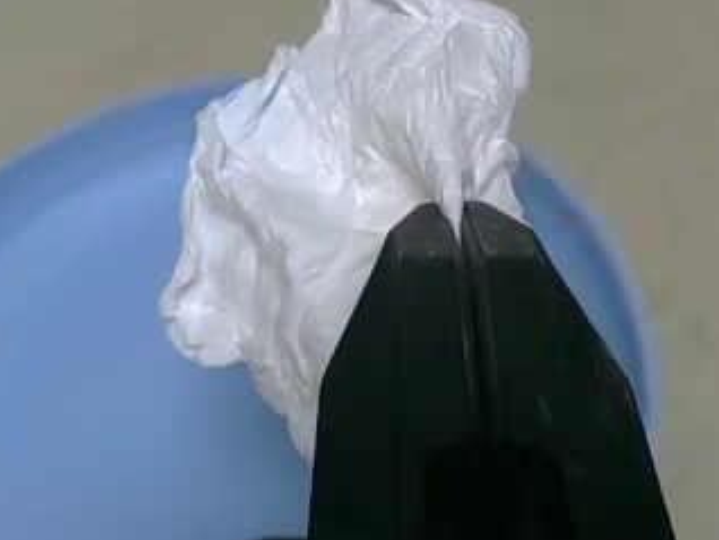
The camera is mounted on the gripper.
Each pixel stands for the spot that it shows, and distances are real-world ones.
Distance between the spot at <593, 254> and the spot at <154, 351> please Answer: 0.12m.
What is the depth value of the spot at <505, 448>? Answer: 0.08m.
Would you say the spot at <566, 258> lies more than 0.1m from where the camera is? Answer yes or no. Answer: Yes.
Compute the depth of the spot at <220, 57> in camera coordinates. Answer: 0.32m.
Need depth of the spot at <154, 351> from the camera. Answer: 0.24m.
